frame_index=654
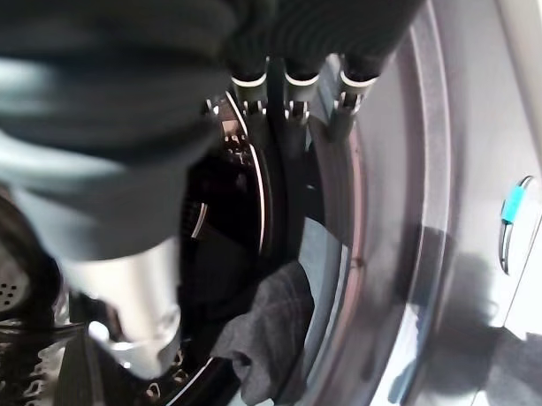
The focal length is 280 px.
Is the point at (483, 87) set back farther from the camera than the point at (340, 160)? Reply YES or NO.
YES.

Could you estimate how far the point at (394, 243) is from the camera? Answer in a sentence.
Measured from the camera, the point at (394, 243) is 8.3 in away.

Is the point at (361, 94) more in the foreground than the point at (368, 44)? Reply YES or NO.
NO.

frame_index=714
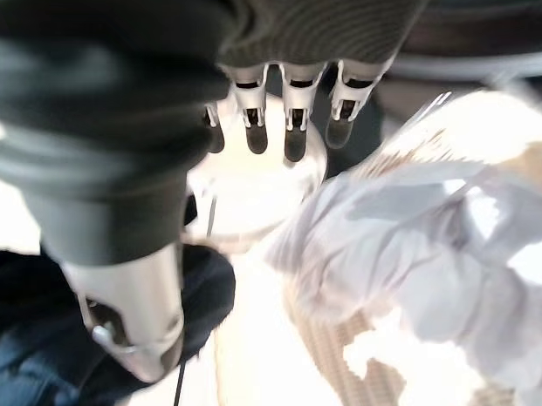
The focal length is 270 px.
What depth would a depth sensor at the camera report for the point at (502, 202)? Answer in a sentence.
From where the picture was taken, the point at (502, 202) is about 7.2 in away.

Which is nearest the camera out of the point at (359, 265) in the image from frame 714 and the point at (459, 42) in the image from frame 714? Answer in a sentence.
Of the point at (359, 265) in the image from frame 714 and the point at (459, 42) in the image from frame 714, the one in front from the camera's view is the point at (359, 265) in the image from frame 714.

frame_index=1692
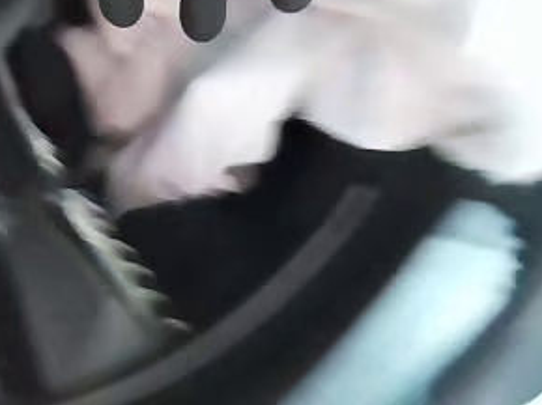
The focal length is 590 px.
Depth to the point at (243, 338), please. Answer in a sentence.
Looking through the camera, the point at (243, 338) is about 11.1 in away.

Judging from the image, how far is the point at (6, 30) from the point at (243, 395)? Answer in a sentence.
Between the point at (6, 30) and the point at (243, 395), the distance is 9.1 in.

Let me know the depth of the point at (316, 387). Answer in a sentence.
The estimated depth of the point at (316, 387) from the camera is 10.3 in.

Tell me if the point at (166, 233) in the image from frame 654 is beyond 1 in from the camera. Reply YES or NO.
YES.

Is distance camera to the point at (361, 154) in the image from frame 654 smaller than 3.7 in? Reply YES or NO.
NO.

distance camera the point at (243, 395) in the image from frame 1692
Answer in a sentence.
The distance from the camera to the point at (243, 395) in the image from frame 1692 is 10.4 in.

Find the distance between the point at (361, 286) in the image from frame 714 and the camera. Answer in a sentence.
The camera is separated from the point at (361, 286) in the image from frame 714 by 8.1 in.

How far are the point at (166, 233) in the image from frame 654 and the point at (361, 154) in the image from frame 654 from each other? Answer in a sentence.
A straight line from the point at (166, 233) in the image from frame 654 to the point at (361, 154) in the image from frame 654 would be 5.5 in long.

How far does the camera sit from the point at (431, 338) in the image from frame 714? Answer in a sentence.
The point at (431, 338) in the image from frame 714 appears at a camera distance of 7.5 in.

